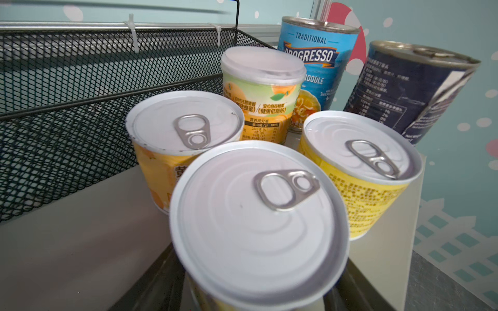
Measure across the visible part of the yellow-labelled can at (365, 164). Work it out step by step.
Actual size ≈ 7.5 cm
Endpoints: (333, 111), (390, 205)
Size in pixels = √((390 - 333)² + (205 - 111)²) = 110 px
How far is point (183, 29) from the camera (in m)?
0.28
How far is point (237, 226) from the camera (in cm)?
6.4
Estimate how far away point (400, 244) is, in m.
0.13
